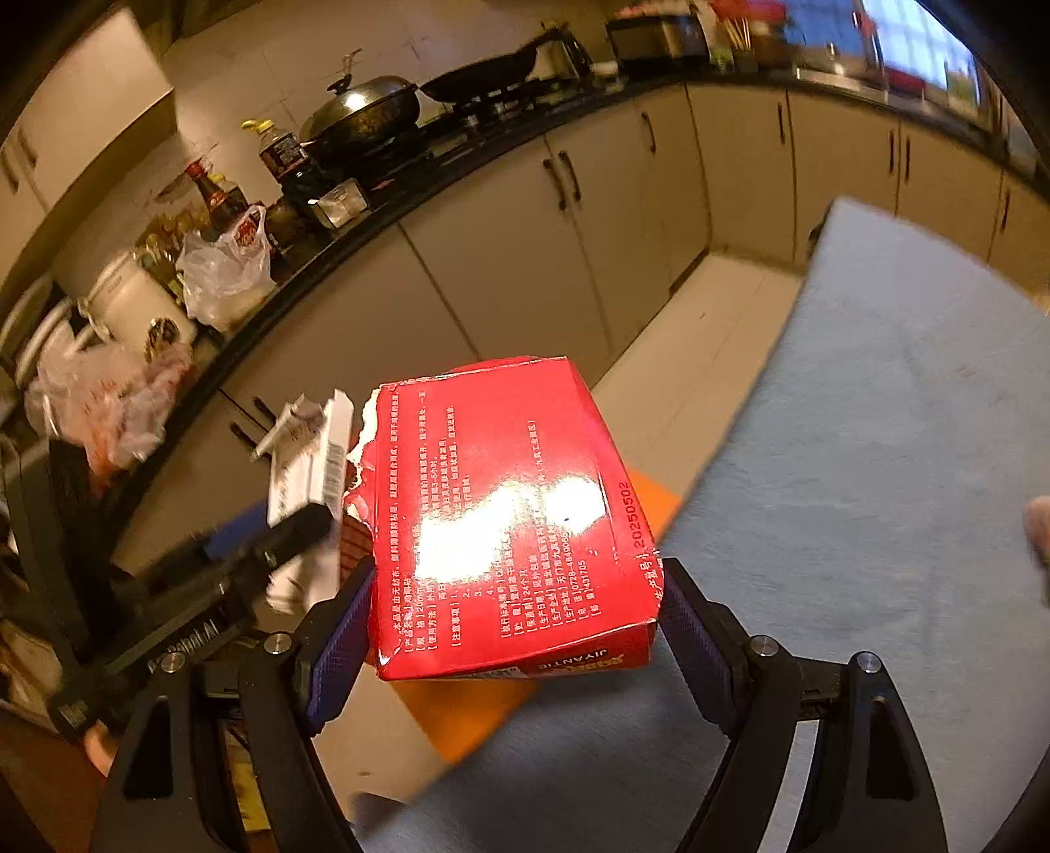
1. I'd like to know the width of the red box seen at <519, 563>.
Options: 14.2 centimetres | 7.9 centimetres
7.9 centimetres
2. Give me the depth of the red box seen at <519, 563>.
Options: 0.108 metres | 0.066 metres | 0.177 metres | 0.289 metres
0.108 metres
